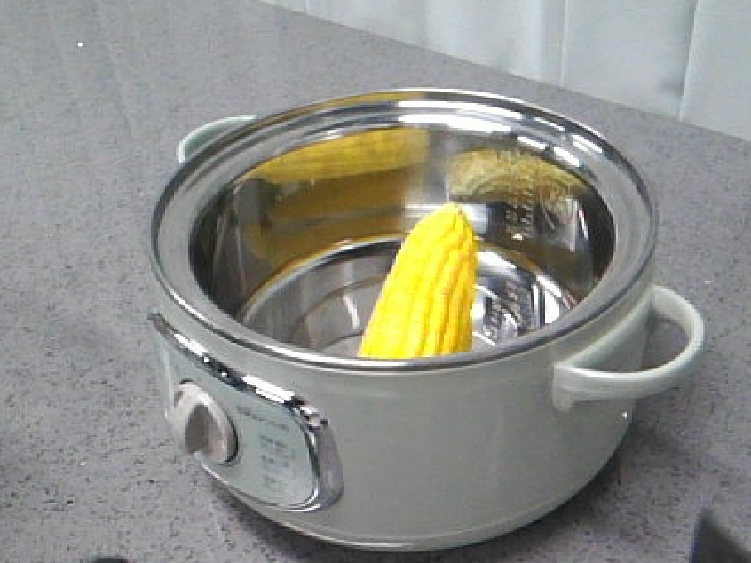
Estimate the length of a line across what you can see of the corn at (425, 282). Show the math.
Physical span ≈ 4.6 cm
Edge pixels: (386, 279), (474, 286)
Span in pixels = sqrt((474 - 386)^2 + (286 - 279)^2) = 88 px
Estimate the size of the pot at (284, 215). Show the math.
Physical span ≈ 22.1 cm
Edge pixels: (160, 355), (656, 286)
Span in pixels = sqrt((656 - 160)^2 + (355 - 286)^2) = 501 px
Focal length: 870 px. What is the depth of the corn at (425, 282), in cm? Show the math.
Distance from the camera = focal length * physical span / span in pixels = 870 * 4.6 / 88 = 45.5 cm
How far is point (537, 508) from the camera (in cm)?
40.2
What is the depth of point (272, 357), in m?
0.343
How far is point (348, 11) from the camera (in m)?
0.922
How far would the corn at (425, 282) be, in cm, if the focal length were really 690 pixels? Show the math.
Distance from the camera = focal length * physical span / span in pixels = 690 * 4.6 / 88 = 36.1 cm
